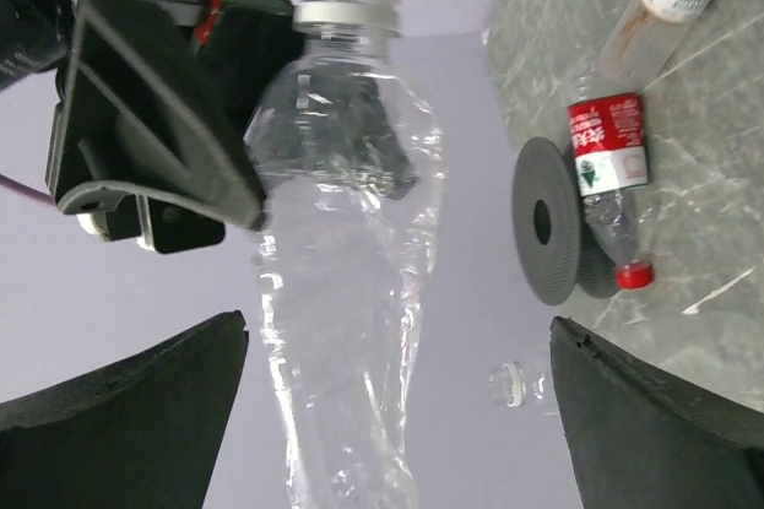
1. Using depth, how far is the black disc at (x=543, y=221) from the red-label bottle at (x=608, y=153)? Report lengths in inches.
Approximately 6.6 in
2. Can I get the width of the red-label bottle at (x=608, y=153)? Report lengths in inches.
Approximately 2.5 in
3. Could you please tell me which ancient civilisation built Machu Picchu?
The Inca
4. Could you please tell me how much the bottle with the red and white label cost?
I can't tell its price from the photo.
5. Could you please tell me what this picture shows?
It shows a dark gripper and a clear plastic bottle up close, with more bottles and grey discs on a marbled surface behind them.
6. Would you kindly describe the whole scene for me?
A clear, empty-looking plastic bottle with a white cap is in the foreground beside dark gripper parts. Behind it, several other bottles and a pair of round grey discs with a hole lie on a grey-green marbled surface. A plain, pale lavender-grey area fills much of the rest of the background.
